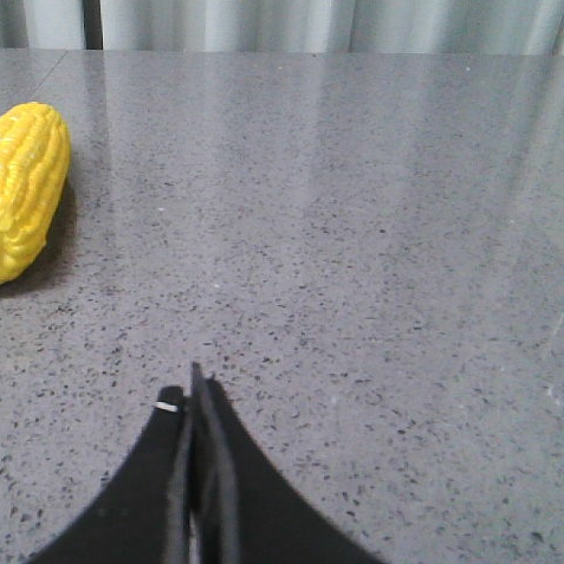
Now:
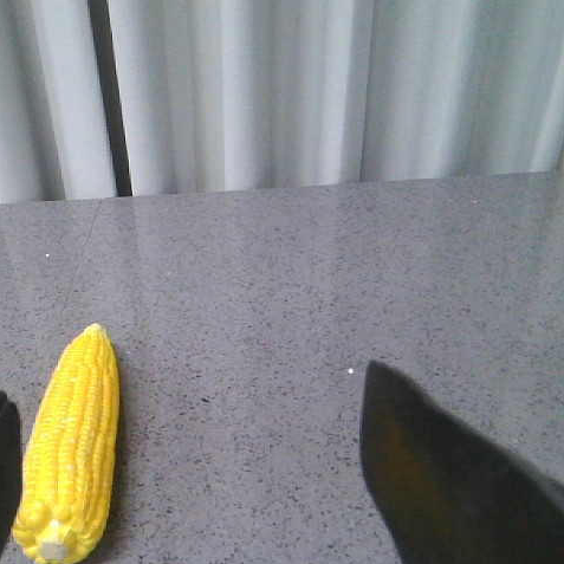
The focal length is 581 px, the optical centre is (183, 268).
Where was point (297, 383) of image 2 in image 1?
[272, 176]
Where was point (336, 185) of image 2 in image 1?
[323, 53]
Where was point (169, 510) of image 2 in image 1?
[119, 256]
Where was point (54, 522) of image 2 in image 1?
out of view
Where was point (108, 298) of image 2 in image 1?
[66, 113]
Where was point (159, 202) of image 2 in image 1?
[131, 55]
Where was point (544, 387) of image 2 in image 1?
[543, 187]
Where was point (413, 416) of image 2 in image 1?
on the gripper
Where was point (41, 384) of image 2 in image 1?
out of view
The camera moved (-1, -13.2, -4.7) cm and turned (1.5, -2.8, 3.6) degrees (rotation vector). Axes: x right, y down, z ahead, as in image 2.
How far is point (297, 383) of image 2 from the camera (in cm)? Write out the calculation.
Same point in image 1: (272, 176)
Lens distortion: small
Corrected for the turn = (272, 176) rotated by (-1.5, 2.8, -3.6) degrees = (295, 184)
Parallax in y = 184 - 383 = -199 px
Pixels from centre = 184 - 268 = -84 px
Depth = (focal length * move down - pixels from centre * move ahead) / parallax = (581 * (-13.2) - (-84) * (-4.7)) / (-199) = (-7669.2 - 394.8) / (-199) = -8064 / (-199) = 40.5 cm
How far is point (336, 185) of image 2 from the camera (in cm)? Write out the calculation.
Same point in image 1: (323, 53)
Lens distortion: small
Corrected for the turn = (323, 53) rotated by (-1.5, 2.8, -3.6) degrees = (338, 58)
Parallax in y = 58 - 185 = -127 px
Pixels from centre = 58 - 268 = -210 px
Depth = (focal length * move down - pixels from centre * move ahead) / parallax = (581 * (-13.2) - (-210) * (-4.7)) / (-127) = (-7669.2 - 987) / (-127) = -8656.2 / (-127) = 68.2 cm
